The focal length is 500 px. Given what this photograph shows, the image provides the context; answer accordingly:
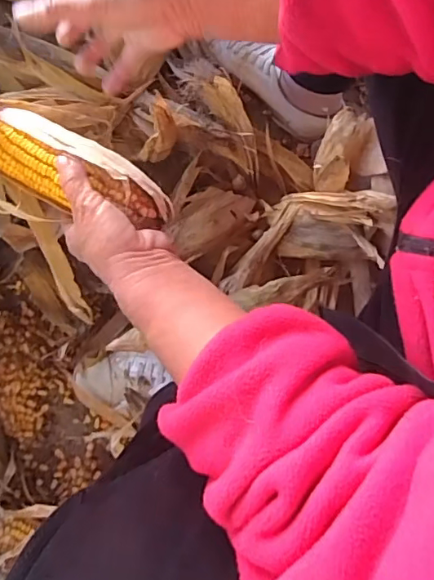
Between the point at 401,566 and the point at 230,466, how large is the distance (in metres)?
0.098

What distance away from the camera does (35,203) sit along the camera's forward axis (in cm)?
42.0

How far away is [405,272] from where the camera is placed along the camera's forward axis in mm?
339

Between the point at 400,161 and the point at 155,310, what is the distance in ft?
0.790

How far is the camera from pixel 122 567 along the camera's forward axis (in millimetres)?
308

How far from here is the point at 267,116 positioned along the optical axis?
0.681 meters

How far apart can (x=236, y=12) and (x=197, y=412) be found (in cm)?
24.5

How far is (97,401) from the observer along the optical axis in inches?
26.32

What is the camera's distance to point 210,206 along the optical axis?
0.616 m

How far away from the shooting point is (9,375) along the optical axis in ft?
2.263

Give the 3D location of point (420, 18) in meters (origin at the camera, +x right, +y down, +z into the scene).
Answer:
(0.123, -0.162, 0.276)

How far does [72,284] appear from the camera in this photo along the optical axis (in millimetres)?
447

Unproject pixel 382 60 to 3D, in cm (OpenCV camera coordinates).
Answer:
(10.9, -15.1, 30.9)

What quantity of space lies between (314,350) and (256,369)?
0.038m

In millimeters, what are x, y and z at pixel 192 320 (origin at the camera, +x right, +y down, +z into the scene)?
(-17, 14, 346)

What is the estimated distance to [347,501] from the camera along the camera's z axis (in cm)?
26.3

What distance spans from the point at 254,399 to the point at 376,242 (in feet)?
1.005

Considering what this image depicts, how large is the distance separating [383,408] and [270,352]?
0.063 m

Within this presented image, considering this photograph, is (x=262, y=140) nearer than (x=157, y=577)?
No
